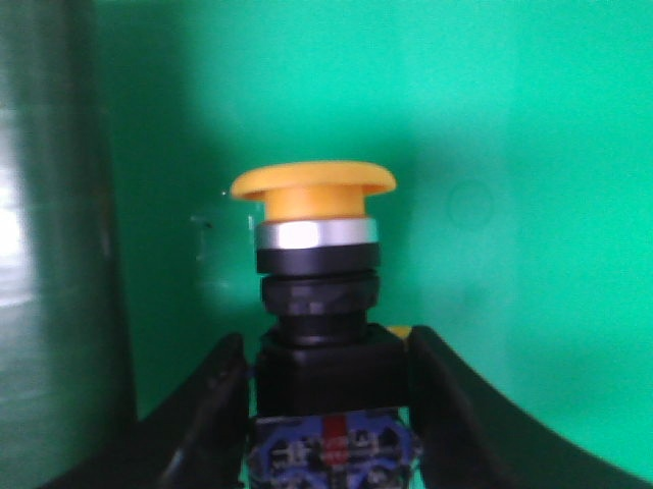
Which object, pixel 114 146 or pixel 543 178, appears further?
pixel 543 178

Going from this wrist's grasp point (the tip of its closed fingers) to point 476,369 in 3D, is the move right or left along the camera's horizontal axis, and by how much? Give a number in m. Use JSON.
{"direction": "right", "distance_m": 0.044}

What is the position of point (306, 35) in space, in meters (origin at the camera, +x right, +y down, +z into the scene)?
(-0.005, -0.054, 0.138)

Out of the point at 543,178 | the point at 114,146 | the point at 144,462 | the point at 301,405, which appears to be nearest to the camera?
the point at 144,462

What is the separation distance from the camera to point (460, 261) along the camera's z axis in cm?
15.0

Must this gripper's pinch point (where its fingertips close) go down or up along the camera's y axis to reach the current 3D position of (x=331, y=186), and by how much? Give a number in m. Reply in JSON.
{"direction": "up", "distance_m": 0.041}

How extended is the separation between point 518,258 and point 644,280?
0.043 meters

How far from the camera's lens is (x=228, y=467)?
0.091 meters

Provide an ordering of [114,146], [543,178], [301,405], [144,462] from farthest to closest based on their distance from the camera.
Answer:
[543,178], [114,146], [301,405], [144,462]

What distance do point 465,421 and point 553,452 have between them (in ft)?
0.043

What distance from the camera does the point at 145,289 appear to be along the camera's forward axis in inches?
5.35

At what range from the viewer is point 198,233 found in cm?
13.7

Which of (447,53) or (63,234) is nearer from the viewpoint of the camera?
(63,234)

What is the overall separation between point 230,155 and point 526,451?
3.96 inches

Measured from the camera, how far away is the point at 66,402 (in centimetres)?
8.6

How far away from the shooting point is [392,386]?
10.1 centimetres

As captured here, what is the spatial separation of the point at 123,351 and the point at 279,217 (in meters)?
0.039

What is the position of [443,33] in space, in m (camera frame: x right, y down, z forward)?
(0.034, -0.057, 0.144)

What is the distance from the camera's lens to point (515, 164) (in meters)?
0.151

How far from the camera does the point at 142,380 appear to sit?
0.137 meters

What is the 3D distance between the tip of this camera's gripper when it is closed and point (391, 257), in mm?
42

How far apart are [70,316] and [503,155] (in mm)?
122

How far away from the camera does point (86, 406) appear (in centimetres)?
8.7

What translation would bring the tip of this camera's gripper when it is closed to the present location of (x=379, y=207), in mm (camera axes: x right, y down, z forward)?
(13, -39, 28)

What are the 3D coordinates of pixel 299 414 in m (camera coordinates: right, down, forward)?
(-0.005, 0.034, 0.096)

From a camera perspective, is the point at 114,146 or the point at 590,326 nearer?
the point at 114,146

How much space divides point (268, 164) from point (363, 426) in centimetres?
7.3
